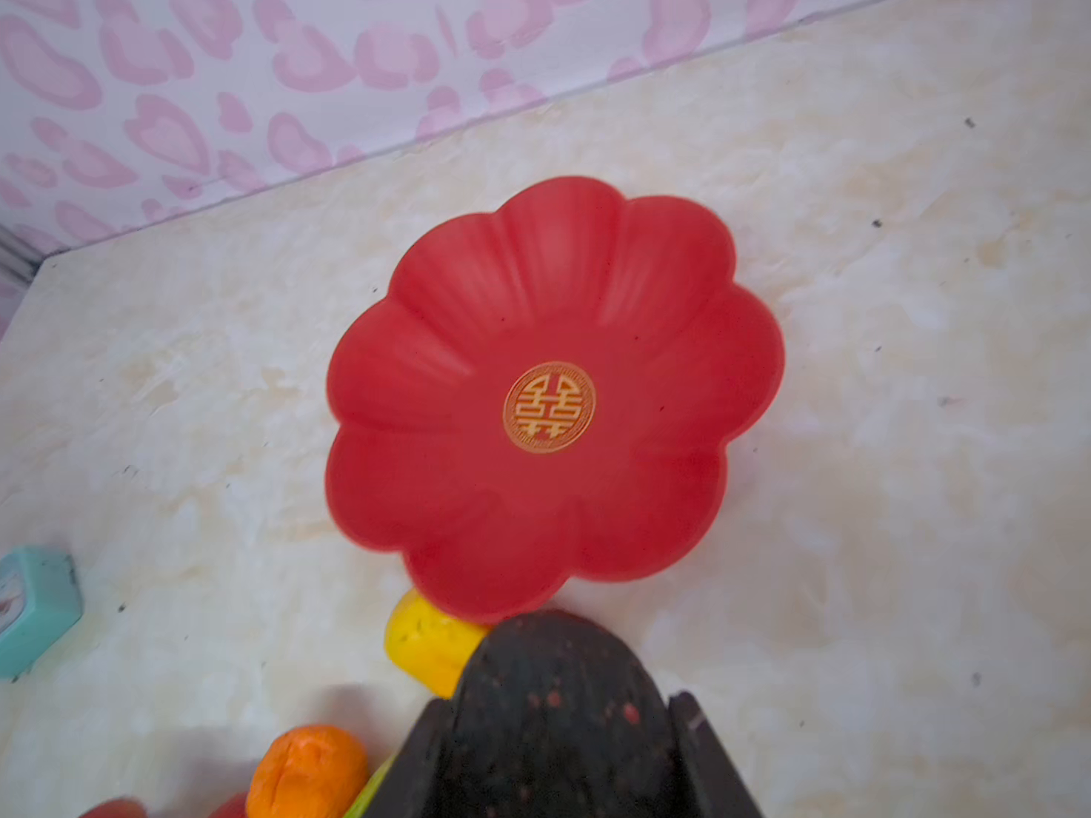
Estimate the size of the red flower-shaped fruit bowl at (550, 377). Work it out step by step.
Actual span: about 24.2 cm
Opposite edges: (414, 581), (696, 204)
Span in the image = sqrt((696 - 414)^2 + (581 - 204)^2) = 471 px
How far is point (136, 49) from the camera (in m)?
0.436
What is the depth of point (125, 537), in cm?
36.6
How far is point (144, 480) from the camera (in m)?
0.385
